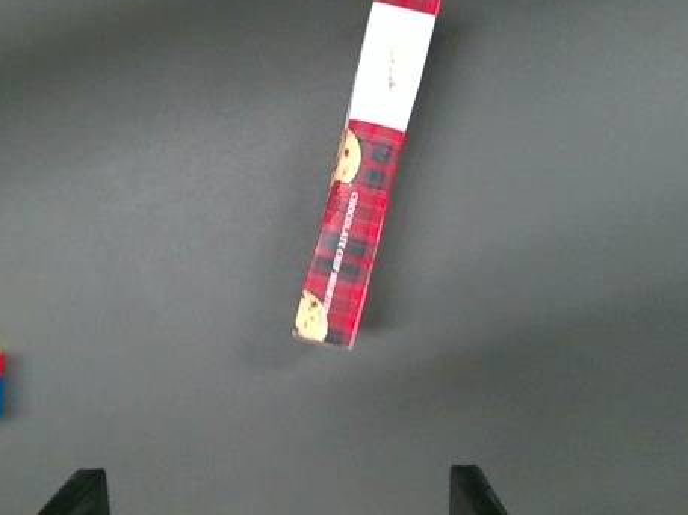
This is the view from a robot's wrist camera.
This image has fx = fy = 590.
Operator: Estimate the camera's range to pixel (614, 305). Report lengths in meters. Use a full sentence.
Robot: Pixel (614, 305) is at a depth of 0.469 m.
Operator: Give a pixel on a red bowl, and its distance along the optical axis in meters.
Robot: I can't see the red bowl here.
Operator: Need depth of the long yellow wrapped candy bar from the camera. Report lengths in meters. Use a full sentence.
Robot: I can't answer that: there isn't a long yellow wrapped candy bar in the photo.
